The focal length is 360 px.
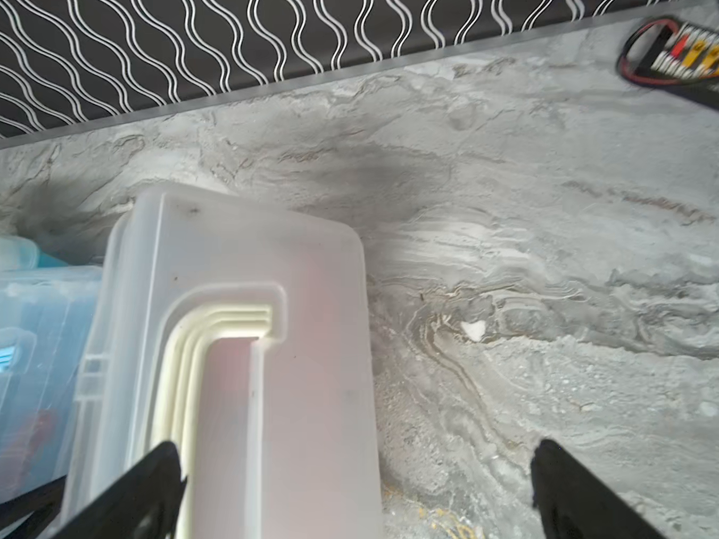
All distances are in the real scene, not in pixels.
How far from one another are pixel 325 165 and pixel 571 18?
33.7cm

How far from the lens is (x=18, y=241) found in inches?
14.74

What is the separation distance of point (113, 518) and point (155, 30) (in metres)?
0.520

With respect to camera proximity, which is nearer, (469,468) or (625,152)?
(469,468)

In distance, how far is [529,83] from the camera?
0.402 metres

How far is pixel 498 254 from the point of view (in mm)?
347

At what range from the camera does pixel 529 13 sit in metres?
0.418

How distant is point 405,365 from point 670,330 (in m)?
0.224

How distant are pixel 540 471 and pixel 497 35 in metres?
0.484

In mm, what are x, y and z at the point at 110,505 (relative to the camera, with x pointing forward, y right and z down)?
(73, -50, 45)

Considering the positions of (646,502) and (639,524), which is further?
(646,502)

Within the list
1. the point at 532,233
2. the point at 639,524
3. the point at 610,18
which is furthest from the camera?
the point at 610,18

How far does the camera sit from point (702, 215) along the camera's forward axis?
0.323m

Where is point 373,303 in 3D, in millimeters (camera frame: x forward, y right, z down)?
(355, 14, 31)

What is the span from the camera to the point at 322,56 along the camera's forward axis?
1.514 ft

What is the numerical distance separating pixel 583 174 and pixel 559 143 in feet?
0.130

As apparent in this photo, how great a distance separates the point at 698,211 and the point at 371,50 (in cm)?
38.7

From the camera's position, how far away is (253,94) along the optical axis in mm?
486

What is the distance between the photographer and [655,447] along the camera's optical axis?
0.912 feet

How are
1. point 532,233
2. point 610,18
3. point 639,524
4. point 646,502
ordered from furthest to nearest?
point 610,18
point 532,233
point 646,502
point 639,524

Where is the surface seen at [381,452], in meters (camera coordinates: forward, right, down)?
(0.314, 0.019, 0.147)

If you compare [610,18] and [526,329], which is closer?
[526,329]

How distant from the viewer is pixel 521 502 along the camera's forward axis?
28.4cm
